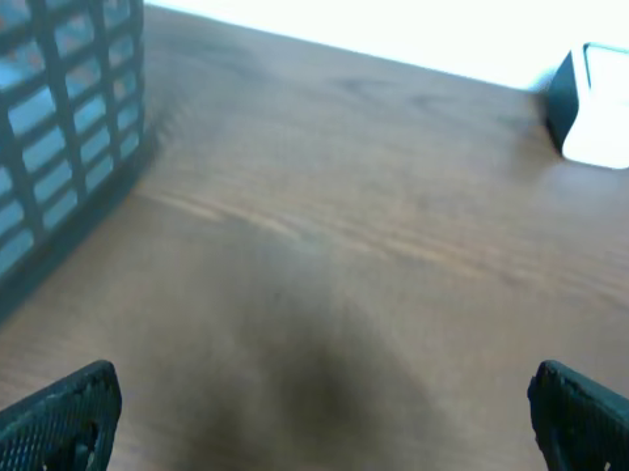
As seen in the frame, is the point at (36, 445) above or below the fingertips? below
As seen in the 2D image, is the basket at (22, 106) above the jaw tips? yes
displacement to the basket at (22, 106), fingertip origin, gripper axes left: 13.4cm, then up: 4.1cm, then forward: 12.4cm
